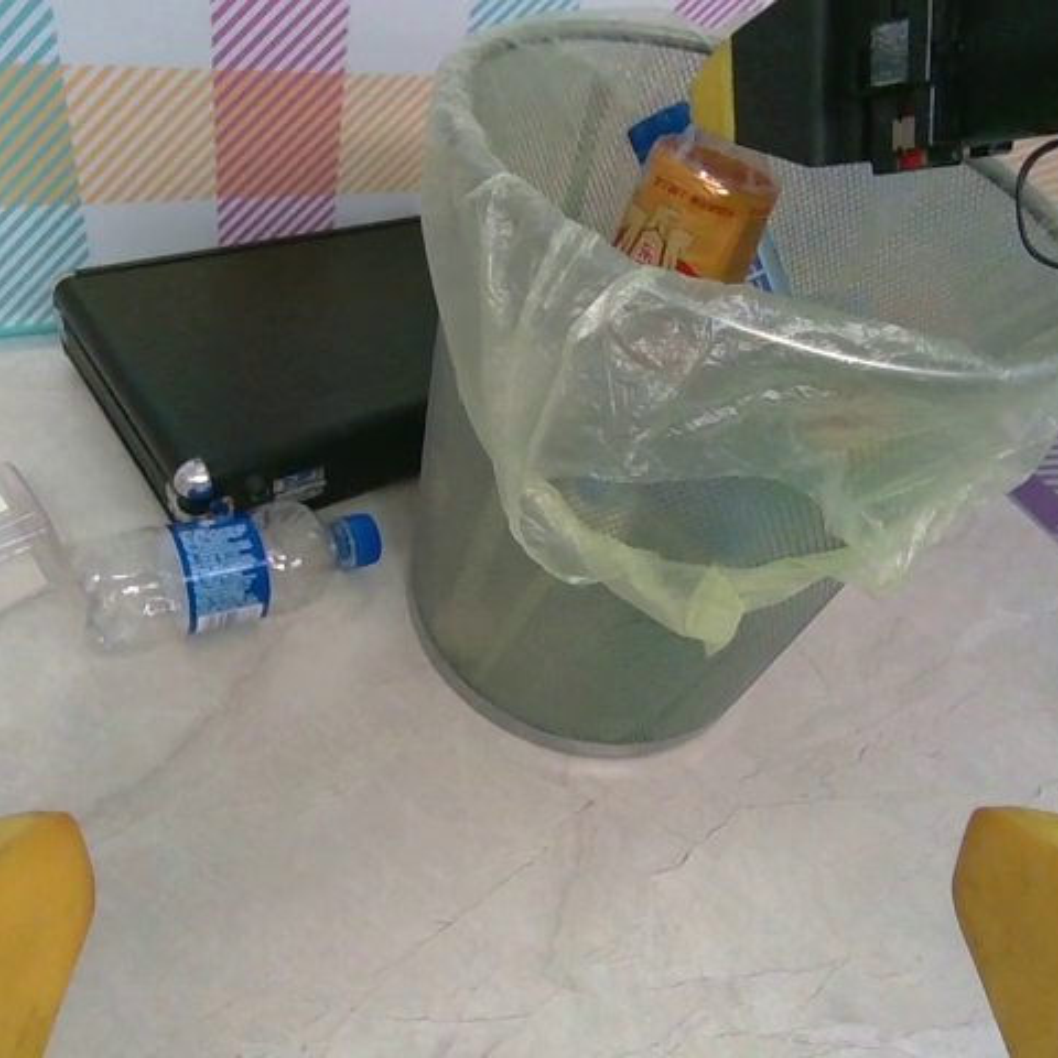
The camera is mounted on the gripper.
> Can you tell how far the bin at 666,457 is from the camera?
0.261m
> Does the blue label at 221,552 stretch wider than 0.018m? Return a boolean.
true
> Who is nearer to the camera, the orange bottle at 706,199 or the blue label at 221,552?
the orange bottle
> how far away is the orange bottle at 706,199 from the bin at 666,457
0.131m
